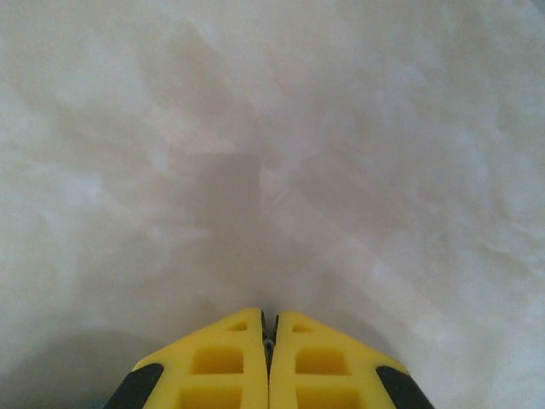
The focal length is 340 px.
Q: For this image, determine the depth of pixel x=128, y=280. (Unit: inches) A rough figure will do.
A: around 4 in
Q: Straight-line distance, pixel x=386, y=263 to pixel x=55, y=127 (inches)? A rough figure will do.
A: around 4 in
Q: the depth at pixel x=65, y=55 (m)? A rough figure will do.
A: around 0.08 m
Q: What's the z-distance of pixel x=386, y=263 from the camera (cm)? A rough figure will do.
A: around 10 cm
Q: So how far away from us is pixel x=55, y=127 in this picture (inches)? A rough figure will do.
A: around 3 in
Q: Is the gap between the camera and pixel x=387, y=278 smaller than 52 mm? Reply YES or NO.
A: NO
